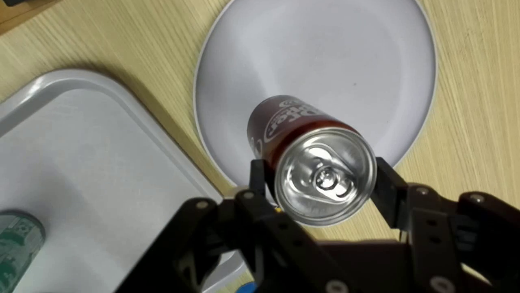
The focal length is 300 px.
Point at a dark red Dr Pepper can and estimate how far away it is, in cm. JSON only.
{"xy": [317, 153], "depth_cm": 14.9}
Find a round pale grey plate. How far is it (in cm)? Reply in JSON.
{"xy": [340, 53], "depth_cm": 30.9}
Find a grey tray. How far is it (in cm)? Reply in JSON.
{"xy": [98, 174], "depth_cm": 30.8}
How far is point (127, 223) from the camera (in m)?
0.336
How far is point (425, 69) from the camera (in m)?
0.328
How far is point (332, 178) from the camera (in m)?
0.150
